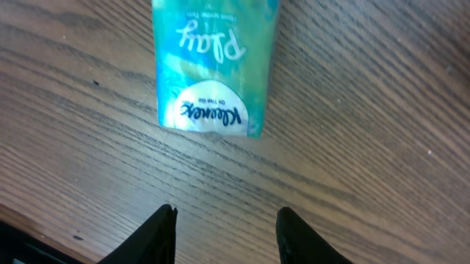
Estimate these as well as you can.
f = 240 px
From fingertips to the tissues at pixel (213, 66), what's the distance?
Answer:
It measures 0.062 metres.
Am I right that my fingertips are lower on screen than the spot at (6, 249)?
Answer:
No.
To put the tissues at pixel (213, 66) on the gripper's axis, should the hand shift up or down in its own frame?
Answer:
Shift up.
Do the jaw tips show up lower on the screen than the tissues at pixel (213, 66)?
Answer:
Yes.
